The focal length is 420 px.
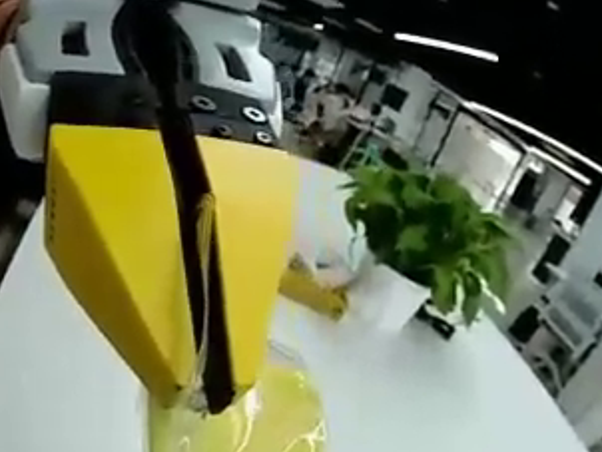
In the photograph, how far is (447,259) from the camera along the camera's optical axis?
0.70m

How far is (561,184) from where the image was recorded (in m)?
4.87

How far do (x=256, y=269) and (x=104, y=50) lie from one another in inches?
2.69

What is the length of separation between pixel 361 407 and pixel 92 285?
576mm

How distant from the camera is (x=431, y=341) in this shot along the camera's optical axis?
0.86 m

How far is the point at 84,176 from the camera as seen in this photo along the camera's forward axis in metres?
0.07

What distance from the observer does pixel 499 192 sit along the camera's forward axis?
5.74 m

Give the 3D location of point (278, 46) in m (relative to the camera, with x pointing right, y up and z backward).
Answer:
(-0.242, 2.613, -5.715)

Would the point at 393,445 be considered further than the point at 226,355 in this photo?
Yes

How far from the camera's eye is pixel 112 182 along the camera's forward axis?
7.2cm

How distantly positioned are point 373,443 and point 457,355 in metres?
0.42

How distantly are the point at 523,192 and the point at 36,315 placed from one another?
20.175 feet

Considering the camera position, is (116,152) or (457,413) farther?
(457,413)

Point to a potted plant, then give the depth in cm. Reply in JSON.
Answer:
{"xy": [427, 235], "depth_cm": 69.3}

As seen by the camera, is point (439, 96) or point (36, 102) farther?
point (439, 96)

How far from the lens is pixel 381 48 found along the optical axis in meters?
5.71

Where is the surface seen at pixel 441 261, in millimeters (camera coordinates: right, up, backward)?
(244, -54, -700)

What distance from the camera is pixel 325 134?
5687 mm
